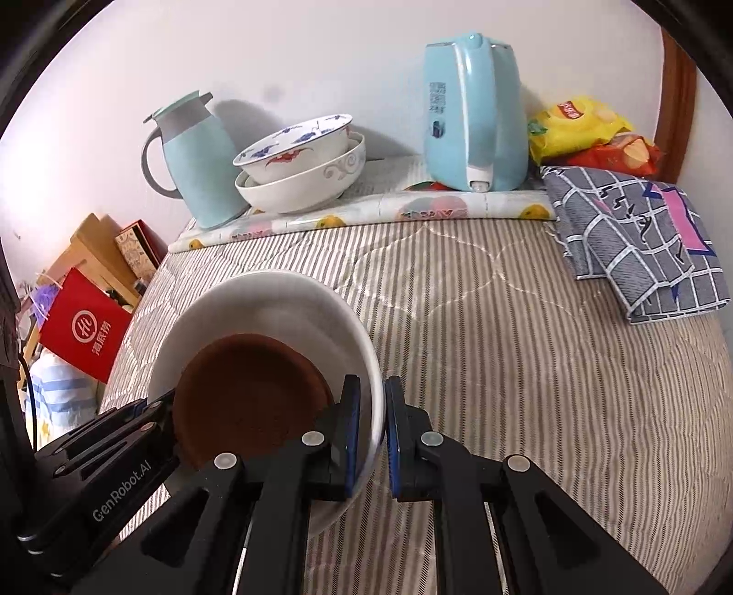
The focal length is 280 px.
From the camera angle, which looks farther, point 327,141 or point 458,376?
point 327,141

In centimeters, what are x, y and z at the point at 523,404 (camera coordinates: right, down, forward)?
(11.6, 7.1, 18.6)

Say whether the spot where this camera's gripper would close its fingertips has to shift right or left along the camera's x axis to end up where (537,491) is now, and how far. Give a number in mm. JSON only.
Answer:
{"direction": "right", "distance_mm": 41}

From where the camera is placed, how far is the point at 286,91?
340mm

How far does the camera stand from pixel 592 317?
206 mm

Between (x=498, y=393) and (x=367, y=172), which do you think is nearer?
(x=498, y=393)

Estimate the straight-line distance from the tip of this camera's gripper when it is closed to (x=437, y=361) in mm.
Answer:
106

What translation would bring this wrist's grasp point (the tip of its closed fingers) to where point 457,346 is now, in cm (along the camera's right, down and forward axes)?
(6.9, -0.8, 9.6)

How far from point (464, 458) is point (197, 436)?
0.361ft

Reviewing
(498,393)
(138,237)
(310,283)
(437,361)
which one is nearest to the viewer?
(310,283)

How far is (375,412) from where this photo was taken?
0.087 m

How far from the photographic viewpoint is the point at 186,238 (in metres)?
0.404

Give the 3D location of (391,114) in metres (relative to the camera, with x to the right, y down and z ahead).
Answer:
(0.031, -0.317, 0.370)

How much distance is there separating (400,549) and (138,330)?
457 millimetres

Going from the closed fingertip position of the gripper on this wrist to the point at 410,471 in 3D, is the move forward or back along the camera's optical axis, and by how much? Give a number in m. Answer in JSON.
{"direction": "back", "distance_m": 0.061}

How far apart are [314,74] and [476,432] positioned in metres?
0.507

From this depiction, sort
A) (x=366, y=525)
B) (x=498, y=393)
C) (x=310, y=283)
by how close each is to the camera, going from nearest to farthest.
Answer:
(x=310, y=283) < (x=366, y=525) < (x=498, y=393)

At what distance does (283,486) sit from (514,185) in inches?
14.76

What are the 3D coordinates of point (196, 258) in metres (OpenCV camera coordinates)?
(-0.286, -0.088, 0.389)

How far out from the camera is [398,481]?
0.066 m

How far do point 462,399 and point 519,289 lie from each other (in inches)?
4.75

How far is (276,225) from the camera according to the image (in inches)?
13.57

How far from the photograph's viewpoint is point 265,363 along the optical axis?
12.3cm

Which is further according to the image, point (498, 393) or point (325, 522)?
point (498, 393)

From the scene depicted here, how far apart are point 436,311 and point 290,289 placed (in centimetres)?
15.5

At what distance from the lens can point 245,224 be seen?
368 millimetres

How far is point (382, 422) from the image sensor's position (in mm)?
86
